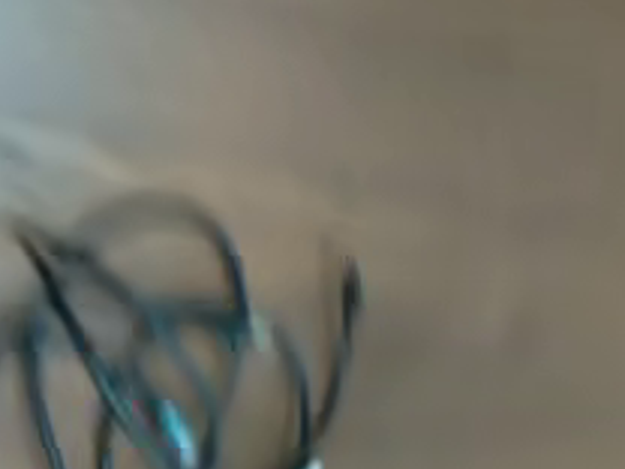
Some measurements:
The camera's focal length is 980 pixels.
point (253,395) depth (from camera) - 0.515 metres
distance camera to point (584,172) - 0.684 metres
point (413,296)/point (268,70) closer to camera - point (268,70)
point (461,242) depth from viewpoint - 0.607 metres
